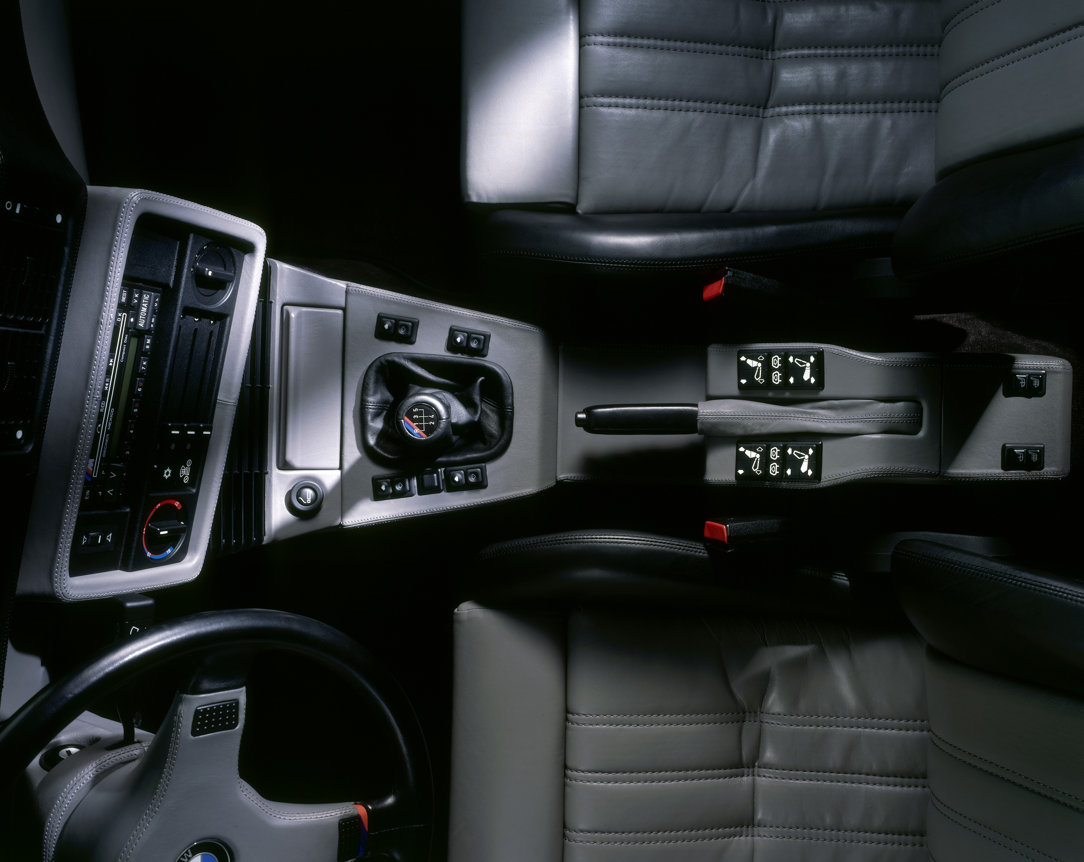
- measured distance pixel (907, 722) to the center console at (436, 409): 61.5cm
- the center console at (436, 409) depth from viewpoint: 85.2cm
- the seat belt buckle at (748, 529) depth: 77.2cm
